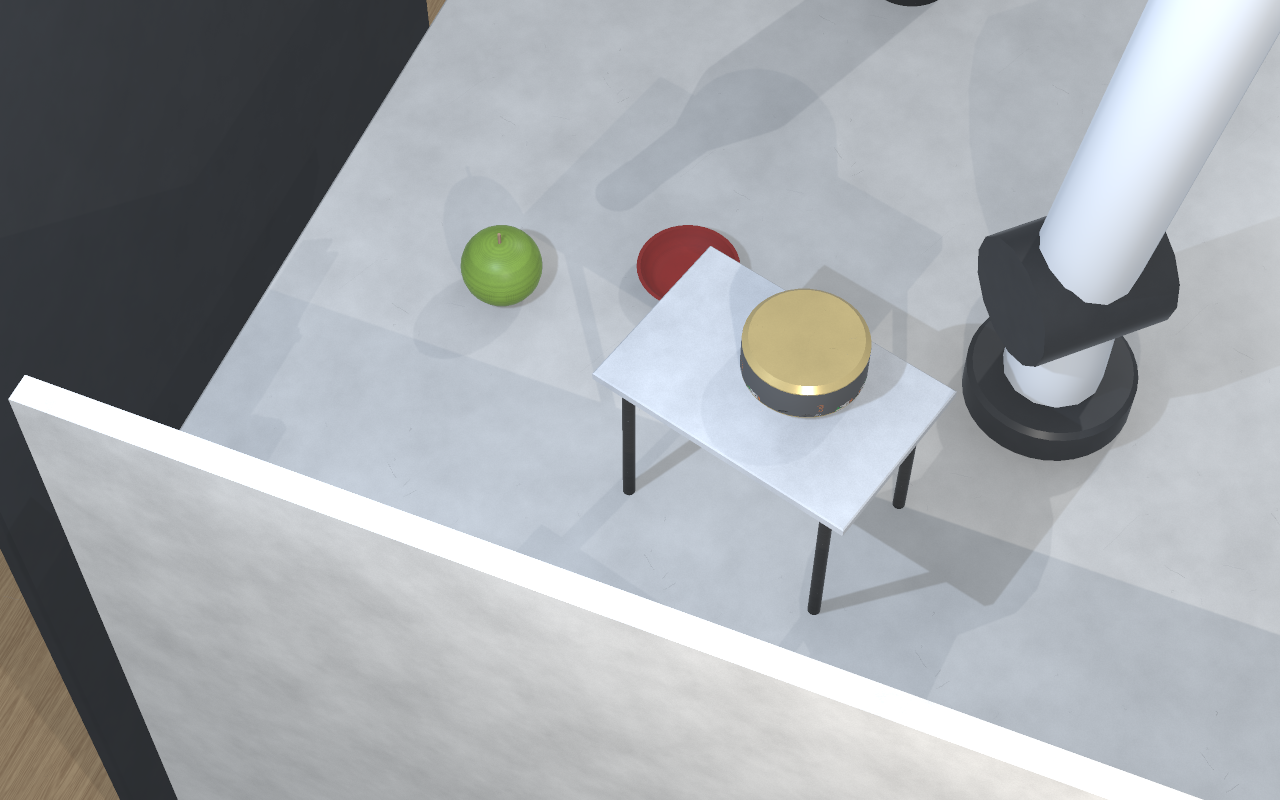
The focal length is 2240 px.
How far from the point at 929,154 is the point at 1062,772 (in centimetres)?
66.0

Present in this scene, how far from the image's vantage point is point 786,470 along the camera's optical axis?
4.747 ft

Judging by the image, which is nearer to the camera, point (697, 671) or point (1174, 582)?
point (697, 671)

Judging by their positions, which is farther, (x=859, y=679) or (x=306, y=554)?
(x=306, y=554)

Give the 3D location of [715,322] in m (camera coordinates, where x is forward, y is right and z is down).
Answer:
(1.512, 0.051, -0.052)

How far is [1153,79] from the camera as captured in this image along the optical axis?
1.271m

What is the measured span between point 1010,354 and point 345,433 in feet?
1.590

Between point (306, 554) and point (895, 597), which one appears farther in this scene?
point (895, 597)

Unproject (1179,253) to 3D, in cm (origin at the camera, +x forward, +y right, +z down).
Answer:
(172.9, 41.6, -11.3)

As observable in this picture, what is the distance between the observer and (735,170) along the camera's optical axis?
1774 millimetres

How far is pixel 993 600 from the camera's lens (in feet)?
5.125

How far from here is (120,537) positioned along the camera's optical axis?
1507 millimetres

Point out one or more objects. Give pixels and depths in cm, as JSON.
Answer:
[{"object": "can", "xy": [805, 353], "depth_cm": 145.5}]

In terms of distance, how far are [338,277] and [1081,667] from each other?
24.70 inches

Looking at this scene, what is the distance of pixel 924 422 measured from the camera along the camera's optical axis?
4.815ft

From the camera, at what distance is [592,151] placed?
1.785 m

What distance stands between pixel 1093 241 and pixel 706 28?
53.1cm

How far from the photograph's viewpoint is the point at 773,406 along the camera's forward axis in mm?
1464
